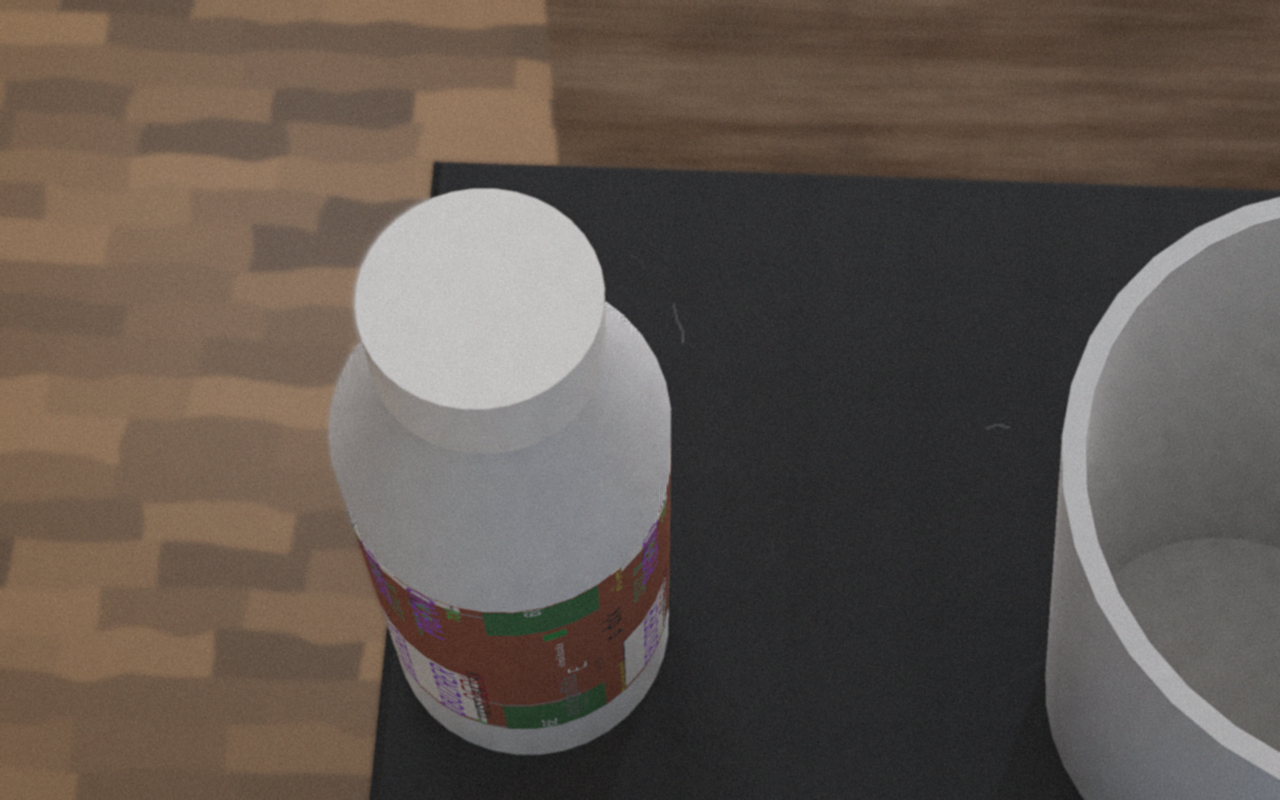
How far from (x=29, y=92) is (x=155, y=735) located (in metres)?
0.451

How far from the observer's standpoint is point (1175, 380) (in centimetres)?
31.2

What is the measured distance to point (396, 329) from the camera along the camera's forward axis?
252 millimetres

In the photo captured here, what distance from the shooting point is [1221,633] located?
35.4cm

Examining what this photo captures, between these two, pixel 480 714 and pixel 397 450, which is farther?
pixel 480 714

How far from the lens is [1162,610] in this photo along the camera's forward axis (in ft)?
1.167

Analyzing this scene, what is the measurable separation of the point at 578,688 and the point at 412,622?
32mm

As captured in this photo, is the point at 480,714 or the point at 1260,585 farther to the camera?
the point at 1260,585

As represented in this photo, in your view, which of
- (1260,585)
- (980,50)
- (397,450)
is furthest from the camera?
(980,50)

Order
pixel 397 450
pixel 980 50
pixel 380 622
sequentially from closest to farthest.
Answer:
pixel 397 450 → pixel 980 50 → pixel 380 622

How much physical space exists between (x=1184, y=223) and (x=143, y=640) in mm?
932

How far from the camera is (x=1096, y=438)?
0.967 feet

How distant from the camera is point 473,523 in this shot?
26.9cm

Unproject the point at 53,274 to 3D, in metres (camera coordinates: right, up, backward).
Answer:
(-0.368, 0.079, -1.326)

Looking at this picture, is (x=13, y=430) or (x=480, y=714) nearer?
(x=480, y=714)

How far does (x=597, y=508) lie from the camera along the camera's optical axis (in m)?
0.274

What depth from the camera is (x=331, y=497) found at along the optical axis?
1260mm

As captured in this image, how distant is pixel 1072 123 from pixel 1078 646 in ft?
1.917

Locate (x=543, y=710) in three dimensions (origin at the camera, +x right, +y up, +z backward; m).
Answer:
(-0.015, -0.048, -0.328)

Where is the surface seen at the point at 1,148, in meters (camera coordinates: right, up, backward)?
(-0.412, 0.162, -1.366)

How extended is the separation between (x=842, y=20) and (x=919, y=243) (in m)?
0.415

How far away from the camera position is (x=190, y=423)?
128.1cm

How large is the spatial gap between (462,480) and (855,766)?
0.114 meters
